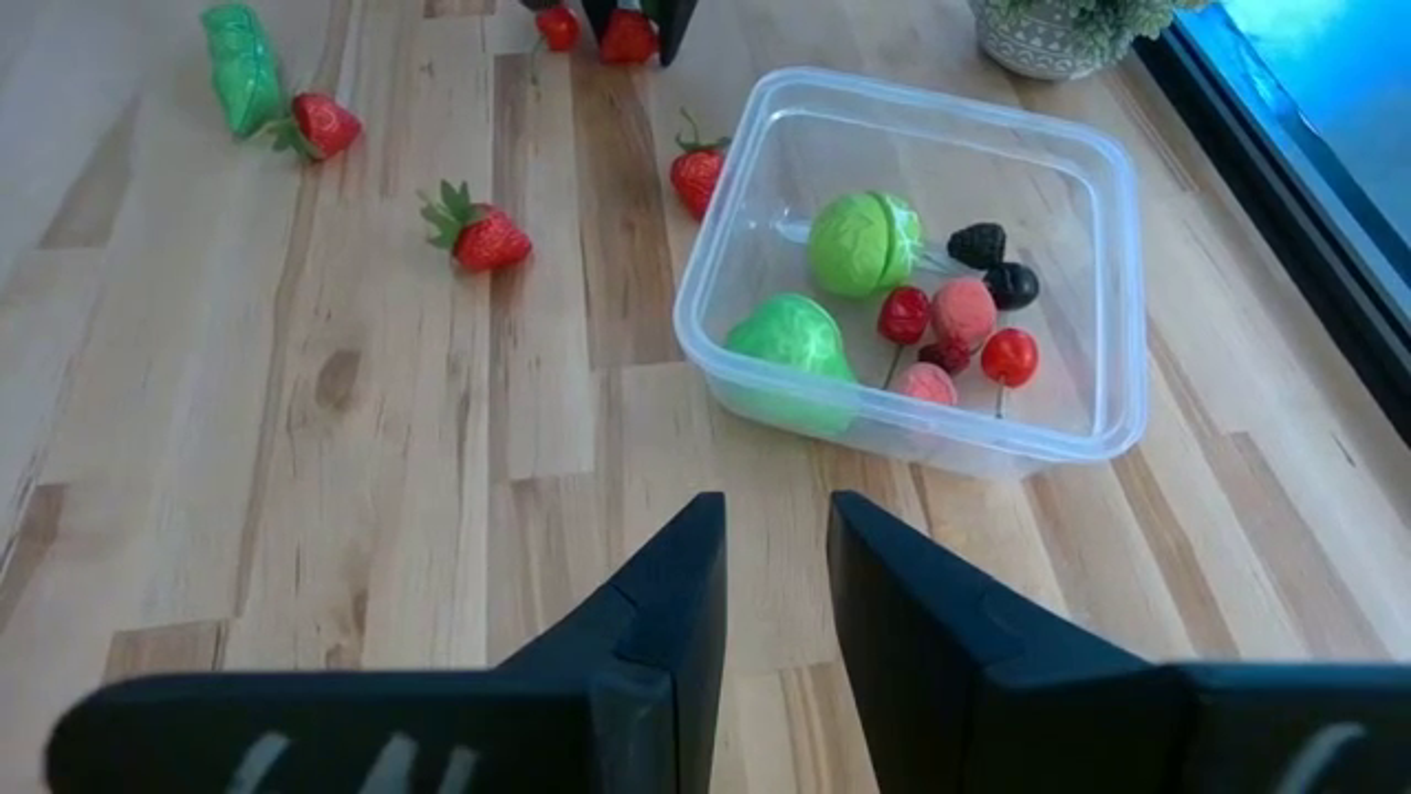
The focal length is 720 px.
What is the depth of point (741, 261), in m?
0.342
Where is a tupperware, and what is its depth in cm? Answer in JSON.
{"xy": [841, 133], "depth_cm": 36.3}
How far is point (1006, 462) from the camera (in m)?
0.284
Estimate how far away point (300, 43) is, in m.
0.402
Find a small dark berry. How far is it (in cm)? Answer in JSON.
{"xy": [977, 243], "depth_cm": 33.7}
